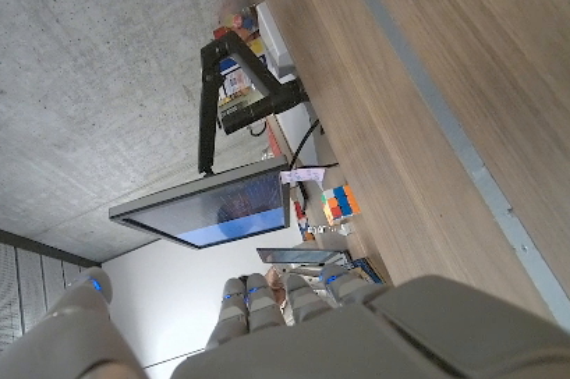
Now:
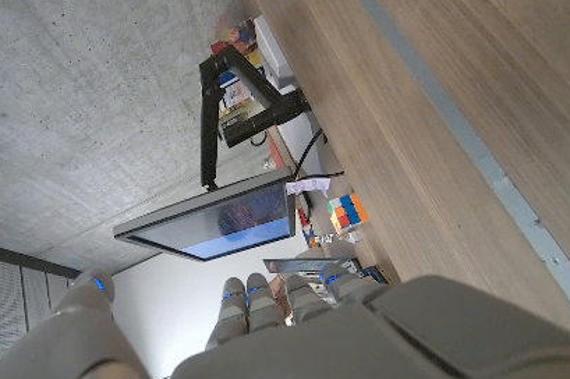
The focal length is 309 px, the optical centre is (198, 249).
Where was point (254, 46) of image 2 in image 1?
[256, 34]
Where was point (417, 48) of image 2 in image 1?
[409, 38]
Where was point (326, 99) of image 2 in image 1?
[324, 90]
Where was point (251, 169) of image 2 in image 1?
[250, 158]
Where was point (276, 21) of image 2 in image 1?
[278, 9]
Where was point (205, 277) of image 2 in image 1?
[201, 265]
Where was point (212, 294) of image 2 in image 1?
[208, 282]
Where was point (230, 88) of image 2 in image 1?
[231, 75]
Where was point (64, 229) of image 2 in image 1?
[60, 211]
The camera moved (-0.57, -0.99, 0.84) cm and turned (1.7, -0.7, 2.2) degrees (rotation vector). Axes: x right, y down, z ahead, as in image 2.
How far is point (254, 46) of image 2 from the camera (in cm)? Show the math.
Same point in image 1: (256, 34)
Lens distortion: small, but non-square pixels can throw off triangulation
Depth by eye ≈ 94.2 cm
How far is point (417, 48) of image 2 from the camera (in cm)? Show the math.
Same point in image 1: (409, 38)
Lens distortion: small, but non-square pixels can throw off triangulation
Depth by eye ≈ 24.0 cm
